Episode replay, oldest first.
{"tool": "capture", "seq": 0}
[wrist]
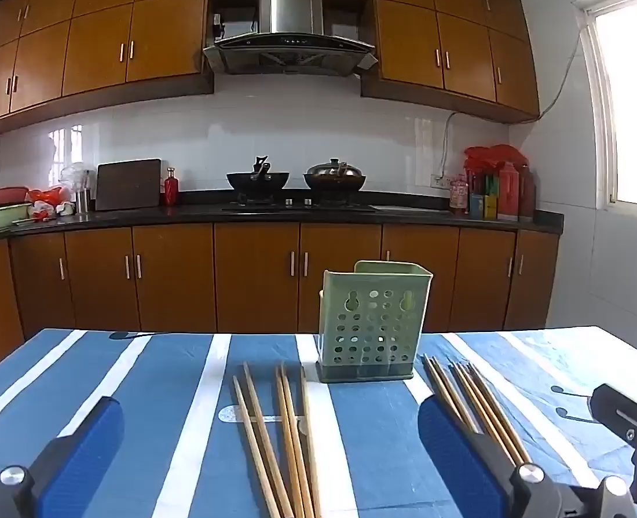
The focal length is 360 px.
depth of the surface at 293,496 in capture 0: 23.7 centimetres
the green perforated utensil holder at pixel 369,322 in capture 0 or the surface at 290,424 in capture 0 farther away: the green perforated utensil holder at pixel 369,322 in capture 0
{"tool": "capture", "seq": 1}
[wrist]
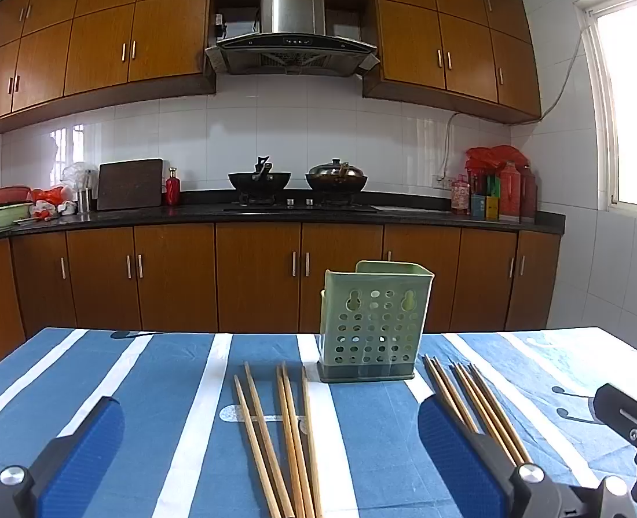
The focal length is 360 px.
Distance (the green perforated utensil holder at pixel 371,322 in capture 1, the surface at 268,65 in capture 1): 186.1 centimetres
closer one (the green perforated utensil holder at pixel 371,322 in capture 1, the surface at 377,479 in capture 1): the surface at 377,479 in capture 1
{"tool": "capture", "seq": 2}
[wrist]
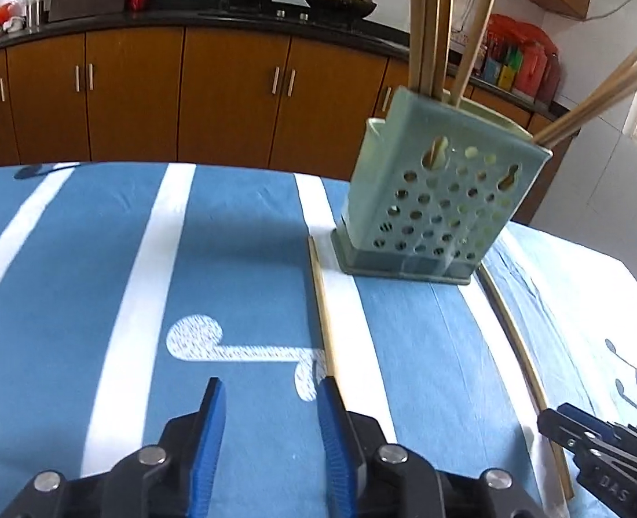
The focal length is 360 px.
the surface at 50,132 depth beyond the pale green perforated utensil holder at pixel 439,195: 85.8 centimetres
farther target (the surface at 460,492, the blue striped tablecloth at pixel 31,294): the blue striped tablecloth at pixel 31,294
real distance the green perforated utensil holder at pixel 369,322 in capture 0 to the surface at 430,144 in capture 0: 204.4 centimetres
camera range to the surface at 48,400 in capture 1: 30.7 centimetres
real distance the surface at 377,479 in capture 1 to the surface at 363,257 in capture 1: 138.9 centimetres
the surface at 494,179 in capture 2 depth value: 23.1 centimetres
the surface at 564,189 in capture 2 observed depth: 160.7 centimetres
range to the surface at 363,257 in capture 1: 163.0 centimetres
